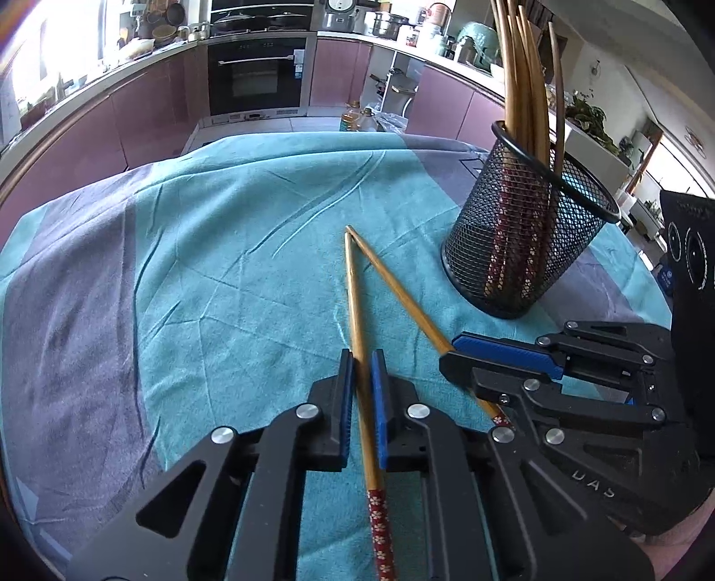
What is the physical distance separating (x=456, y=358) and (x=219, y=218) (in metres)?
0.160

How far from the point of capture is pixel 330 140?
0.748 ft

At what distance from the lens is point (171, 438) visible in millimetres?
87

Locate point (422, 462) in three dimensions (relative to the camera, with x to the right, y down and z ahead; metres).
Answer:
(0.018, 0.048, 0.064)

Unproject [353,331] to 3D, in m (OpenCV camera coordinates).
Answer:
(-0.003, 0.020, 0.132)

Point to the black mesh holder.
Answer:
[527, 250]

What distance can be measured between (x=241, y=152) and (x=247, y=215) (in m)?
0.078

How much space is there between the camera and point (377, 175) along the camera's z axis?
0.710 ft

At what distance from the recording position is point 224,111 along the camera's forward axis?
1649mm

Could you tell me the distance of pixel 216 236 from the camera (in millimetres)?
152

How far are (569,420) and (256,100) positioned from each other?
7.848ft

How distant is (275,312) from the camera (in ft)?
0.440

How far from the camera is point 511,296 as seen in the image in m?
0.144

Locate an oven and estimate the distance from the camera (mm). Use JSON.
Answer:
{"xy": [257, 76], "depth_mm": 1508}

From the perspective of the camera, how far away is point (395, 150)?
0.242 meters

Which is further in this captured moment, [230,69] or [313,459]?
[230,69]

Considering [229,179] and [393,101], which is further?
[393,101]

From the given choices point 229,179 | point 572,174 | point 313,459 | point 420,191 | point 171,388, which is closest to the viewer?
point 313,459

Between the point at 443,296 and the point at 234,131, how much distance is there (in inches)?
83.81
